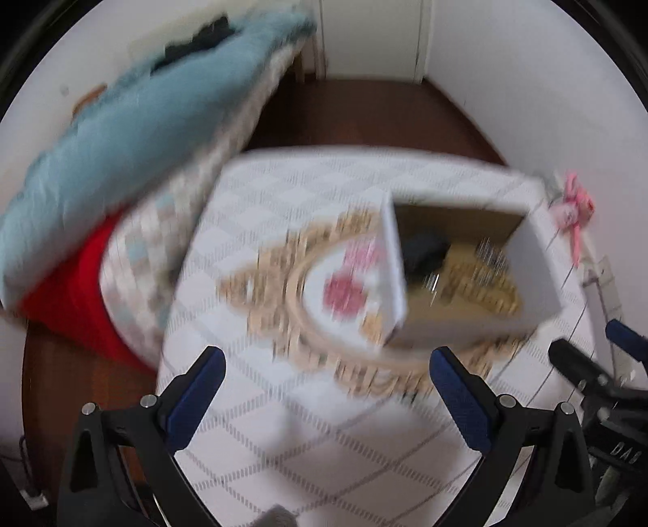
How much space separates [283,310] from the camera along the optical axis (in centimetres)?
23.4

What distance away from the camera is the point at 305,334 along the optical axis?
0.22 meters

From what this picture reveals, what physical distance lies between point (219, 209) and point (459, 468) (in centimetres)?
40.3

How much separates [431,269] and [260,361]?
0.615 feet

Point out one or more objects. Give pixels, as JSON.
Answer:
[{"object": "red cloth", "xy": [77, 292]}]

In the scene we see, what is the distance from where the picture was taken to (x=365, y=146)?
104.6 cm

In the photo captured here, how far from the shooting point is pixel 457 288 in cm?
23.3

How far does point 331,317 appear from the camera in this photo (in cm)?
22.9

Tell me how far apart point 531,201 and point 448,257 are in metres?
0.23

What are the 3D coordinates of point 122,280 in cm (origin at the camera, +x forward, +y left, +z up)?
(23.2, 25.2, -0.6)

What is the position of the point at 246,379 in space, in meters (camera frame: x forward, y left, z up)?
(0.204, 0.072, -0.094)

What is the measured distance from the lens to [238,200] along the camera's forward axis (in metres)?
0.31

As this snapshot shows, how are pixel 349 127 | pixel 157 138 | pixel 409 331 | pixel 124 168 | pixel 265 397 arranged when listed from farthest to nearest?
pixel 349 127 > pixel 157 138 > pixel 124 168 > pixel 265 397 > pixel 409 331

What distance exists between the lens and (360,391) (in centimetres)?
19.6

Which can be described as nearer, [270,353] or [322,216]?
[270,353]

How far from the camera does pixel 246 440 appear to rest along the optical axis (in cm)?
17.6

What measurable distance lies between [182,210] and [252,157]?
0.450 feet

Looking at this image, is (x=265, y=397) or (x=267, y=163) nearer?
(x=265, y=397)
